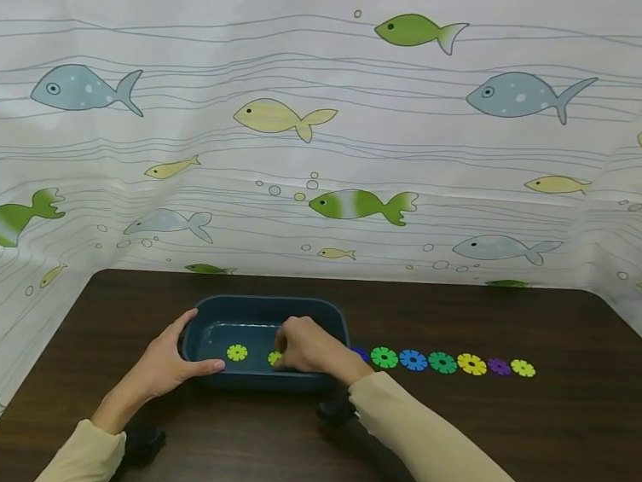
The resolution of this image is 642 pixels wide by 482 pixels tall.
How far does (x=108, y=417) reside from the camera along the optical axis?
0.426m

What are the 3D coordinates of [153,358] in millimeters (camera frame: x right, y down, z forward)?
(-220, 172, 495)

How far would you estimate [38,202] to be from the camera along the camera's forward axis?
0.557 m

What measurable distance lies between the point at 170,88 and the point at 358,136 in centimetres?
27.6

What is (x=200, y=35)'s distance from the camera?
450 millimetres

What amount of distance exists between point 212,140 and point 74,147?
0.200m

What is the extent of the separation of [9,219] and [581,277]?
1009 millimetres

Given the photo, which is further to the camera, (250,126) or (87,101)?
(250,126)

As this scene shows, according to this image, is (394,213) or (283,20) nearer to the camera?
(283,20)

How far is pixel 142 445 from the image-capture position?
0.460m

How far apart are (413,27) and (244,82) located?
0.220 m

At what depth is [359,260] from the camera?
0.768 meters

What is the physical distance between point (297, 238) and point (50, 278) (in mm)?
423

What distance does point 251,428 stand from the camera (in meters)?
0.528

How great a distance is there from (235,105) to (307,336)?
0.375 m

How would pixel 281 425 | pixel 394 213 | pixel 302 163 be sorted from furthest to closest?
pixel 394 213 → pixel 302 163 → pixel 281 425

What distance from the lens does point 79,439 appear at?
0.395m

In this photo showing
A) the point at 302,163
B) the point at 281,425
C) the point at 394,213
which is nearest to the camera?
the point at 281,425

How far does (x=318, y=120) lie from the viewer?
0.579 m

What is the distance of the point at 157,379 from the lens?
475 mm

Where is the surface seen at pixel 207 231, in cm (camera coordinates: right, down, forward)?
(-20.9, -2.0, 70.5)

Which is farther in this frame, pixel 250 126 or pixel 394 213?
pixel 394 213

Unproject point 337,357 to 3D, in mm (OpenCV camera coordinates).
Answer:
(19, 167, 528)
